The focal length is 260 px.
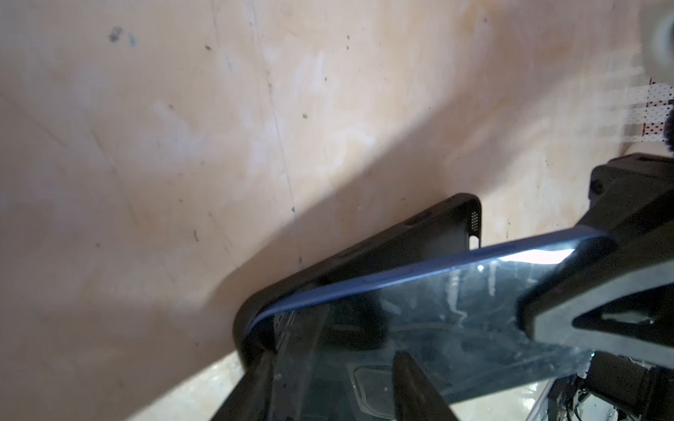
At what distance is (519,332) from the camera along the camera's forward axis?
0.111m

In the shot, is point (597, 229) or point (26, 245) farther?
point (597, 229)

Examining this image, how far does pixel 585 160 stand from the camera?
0.983 ft

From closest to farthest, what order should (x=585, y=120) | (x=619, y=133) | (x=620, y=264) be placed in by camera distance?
(x=620, y=264) → (x=585, y=120) → (x=619, y=133)

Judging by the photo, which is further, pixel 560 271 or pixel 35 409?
pixel 560 271

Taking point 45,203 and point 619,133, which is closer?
point 45,203

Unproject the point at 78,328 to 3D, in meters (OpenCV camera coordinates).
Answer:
(-0.075, 0.032, 0.074)

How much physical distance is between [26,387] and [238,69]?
105 mm

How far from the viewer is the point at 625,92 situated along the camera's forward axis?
13.74 inches

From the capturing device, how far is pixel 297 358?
10.0 centimetres

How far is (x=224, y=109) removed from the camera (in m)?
0.087

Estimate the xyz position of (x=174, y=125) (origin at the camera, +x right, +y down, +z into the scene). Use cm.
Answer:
(-5.0, -2.4, 8.0)

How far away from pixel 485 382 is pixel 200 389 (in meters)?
0.119

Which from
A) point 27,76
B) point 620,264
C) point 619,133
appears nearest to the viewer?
point 27,76

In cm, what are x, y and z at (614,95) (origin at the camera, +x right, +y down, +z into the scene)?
(33.3, -12.9, 32.4)

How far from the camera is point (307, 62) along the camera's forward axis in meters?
0.101

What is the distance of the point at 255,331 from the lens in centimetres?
9.5

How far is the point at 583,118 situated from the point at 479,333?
0.951ft

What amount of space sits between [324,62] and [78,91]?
76 mm

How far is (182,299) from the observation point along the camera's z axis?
0.089 m

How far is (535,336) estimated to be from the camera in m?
0.106

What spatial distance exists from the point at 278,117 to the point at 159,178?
1.72 inches

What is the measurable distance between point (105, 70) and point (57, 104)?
14mm
